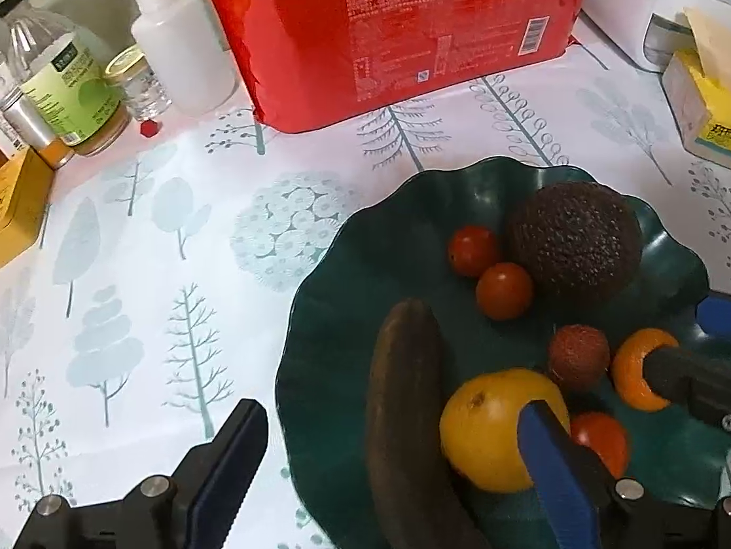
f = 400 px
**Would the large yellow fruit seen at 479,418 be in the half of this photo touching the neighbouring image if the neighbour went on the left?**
no

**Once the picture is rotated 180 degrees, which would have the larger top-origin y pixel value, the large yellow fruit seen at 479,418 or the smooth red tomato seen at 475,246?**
the smooth red tomato

